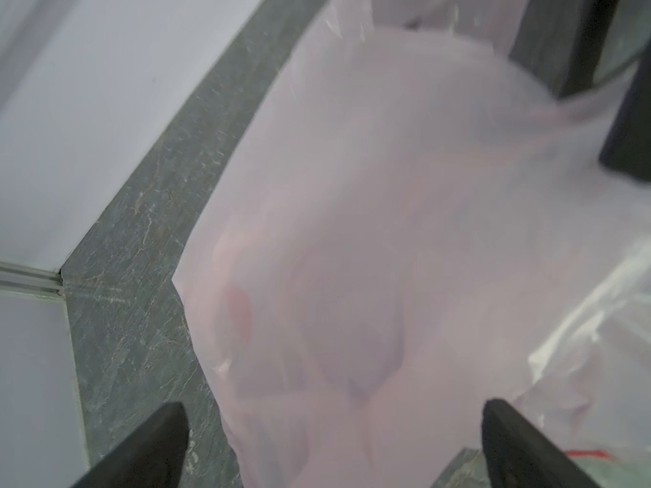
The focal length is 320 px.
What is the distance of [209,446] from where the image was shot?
0.317m

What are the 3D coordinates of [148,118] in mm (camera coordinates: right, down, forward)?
(-297, -197, 537)

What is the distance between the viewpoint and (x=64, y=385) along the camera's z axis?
466 mm

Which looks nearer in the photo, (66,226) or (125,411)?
(125,411)

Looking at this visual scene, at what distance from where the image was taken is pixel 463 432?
219mm

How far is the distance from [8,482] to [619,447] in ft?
1.917

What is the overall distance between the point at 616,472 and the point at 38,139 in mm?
705

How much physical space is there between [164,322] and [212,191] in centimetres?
16.4

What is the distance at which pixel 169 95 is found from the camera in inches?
21.04

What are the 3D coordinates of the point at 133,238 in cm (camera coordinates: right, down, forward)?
(-28.8, -0.8, 48.5)

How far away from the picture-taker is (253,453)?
286 millimetres

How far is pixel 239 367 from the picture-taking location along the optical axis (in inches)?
12.58

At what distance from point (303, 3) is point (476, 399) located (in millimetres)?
485

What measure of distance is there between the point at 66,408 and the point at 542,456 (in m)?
0.578

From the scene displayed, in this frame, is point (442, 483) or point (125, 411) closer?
point (442, 483)

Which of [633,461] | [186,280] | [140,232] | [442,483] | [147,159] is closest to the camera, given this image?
[633,461]

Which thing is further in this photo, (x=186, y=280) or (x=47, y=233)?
(x=47, y=233)

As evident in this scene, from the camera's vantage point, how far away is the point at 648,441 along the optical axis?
0.593ft

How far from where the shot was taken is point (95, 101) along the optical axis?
485mm

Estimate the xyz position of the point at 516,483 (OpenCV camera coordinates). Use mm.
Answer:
(48, 56, 82)

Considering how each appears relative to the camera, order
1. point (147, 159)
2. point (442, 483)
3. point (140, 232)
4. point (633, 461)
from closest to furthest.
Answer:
point (633, 461)
point (442, 483)
point (140, 232)
point (147, 159)

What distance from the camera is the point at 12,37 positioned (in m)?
0.401

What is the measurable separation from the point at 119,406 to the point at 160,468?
39.5 cm
